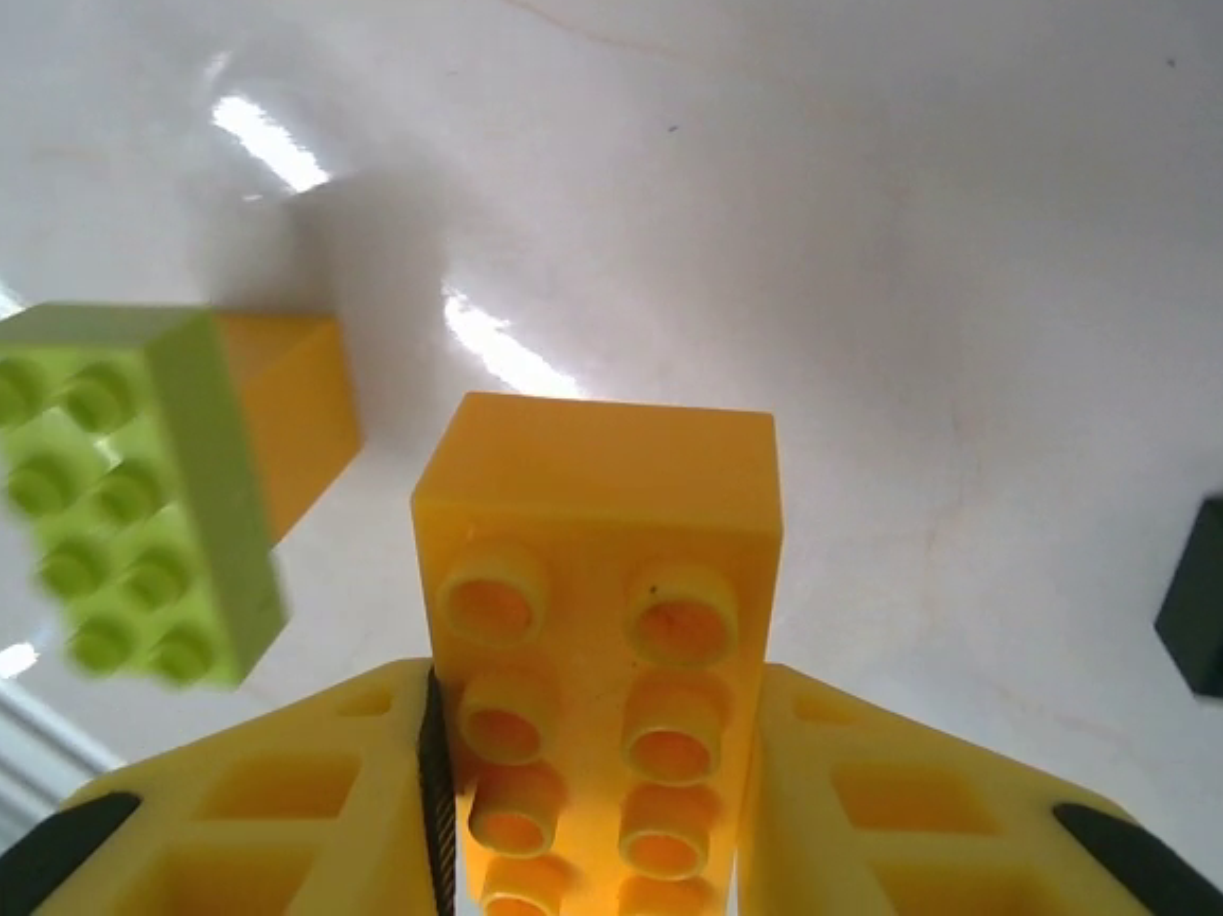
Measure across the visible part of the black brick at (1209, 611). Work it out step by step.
Actual size ≈ 3.5 cm
Edge pixels: (1209, 499), (1209, 696)
Size in pixels = 696 - 499 = 197 px
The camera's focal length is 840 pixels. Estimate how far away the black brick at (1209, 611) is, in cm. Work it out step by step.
Distance from the camera = focal length · actual size / size in pixels = 840 · 3.5 / 197 = 14.9 cm
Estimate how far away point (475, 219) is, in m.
0.157
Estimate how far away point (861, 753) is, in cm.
7.1
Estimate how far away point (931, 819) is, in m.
0.070
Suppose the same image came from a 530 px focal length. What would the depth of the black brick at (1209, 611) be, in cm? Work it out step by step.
Distance from the camera = focal length · actual size / size in pixels = 530 · 3.5 / 197 = 9.4 cm
